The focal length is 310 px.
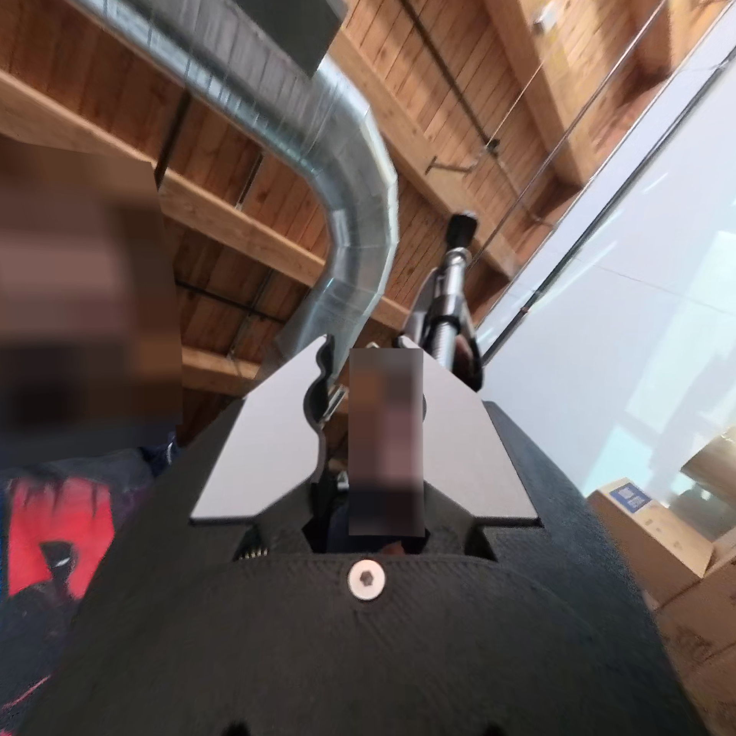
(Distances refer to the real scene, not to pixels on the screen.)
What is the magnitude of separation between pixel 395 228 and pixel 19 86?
1883 mm

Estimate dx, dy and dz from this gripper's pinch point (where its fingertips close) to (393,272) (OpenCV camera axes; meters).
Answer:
(0.278, -1.009, 3.152)

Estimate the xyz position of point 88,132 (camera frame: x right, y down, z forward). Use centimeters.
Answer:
(-140.9, -118.7, 155.6)

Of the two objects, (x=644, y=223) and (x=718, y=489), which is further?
(x=644, y=223)

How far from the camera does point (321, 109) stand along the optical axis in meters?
1.376

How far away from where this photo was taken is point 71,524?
261 mm

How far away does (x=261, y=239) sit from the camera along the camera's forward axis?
221.8cm

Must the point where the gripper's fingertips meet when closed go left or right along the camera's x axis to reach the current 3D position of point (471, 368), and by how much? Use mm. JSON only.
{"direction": "right", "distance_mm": 90}

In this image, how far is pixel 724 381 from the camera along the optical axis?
2472mm

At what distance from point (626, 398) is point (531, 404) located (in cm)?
80.9

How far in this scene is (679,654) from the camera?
1.474 meters

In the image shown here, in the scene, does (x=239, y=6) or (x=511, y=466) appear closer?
(x=511, y=466)

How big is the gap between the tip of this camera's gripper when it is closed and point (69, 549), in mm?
298

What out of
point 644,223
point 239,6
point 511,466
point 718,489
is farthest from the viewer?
point 644,223

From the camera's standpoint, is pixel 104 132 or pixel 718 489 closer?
pixel 104 132

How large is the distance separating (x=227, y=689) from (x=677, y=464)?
12.035 feet

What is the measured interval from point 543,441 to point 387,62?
11.759 ft

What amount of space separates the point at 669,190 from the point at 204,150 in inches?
163.69

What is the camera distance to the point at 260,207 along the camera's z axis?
2.356m

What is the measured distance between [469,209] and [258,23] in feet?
7.561

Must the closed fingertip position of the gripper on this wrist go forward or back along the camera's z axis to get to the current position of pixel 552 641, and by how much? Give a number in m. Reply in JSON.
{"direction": "back", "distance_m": 0.108}

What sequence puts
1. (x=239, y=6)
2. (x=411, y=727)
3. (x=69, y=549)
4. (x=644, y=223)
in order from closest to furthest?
(x=411, y=727) < (x=69, y=549) < (x=239, y=6) < (x=644, y=223)

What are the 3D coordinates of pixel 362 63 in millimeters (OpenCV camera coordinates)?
(-32, -1885, 1911)

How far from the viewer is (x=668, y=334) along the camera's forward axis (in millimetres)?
2775

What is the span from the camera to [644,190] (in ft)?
10.361

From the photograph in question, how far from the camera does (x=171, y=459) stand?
0.346 meters

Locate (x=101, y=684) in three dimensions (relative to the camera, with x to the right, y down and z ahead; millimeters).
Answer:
(-34, 41, 40)
